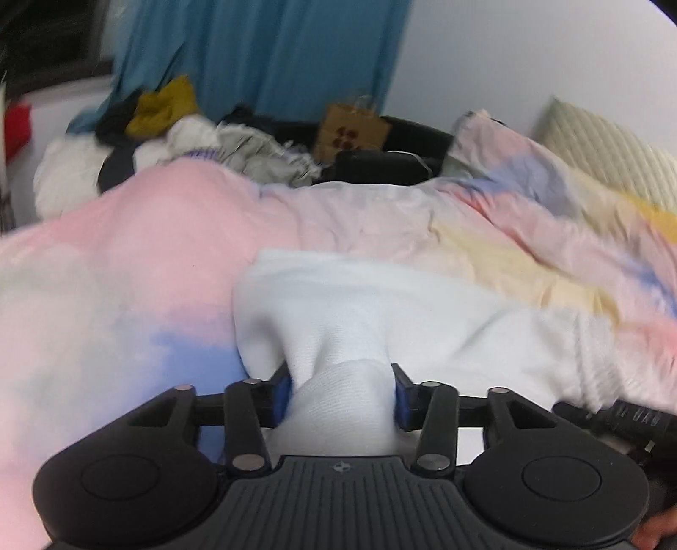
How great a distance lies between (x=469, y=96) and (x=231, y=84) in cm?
124.8

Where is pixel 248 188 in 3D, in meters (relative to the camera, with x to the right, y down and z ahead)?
(-0.153, -0.176, 0.489)

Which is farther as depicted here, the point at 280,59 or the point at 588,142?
the point at 280,59

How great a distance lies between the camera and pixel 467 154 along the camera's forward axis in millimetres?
868

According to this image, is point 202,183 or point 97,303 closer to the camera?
point 97,303

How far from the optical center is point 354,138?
1.462 m

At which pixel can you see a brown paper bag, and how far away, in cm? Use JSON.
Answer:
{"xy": [351, 130], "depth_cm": 144.1}

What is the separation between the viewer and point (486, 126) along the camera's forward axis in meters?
0.814

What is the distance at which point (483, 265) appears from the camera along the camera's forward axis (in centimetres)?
46.3

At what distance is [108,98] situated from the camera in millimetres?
898

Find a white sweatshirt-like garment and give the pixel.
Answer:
(381, 312)

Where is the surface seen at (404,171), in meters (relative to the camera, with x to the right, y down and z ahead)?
(0.225, -0.450, 1.085)

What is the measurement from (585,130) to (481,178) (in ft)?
2.592

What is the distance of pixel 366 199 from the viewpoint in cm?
57.2

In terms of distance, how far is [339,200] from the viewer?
0.533 m

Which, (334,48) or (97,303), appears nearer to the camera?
(97,303)

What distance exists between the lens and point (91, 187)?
27.19 inches

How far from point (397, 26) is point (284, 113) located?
3.313 feet

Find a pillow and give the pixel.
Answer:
[604, 156]

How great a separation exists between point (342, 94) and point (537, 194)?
1463 mm

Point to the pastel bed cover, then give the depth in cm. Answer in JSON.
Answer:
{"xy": [126, 262], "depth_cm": 28.8}
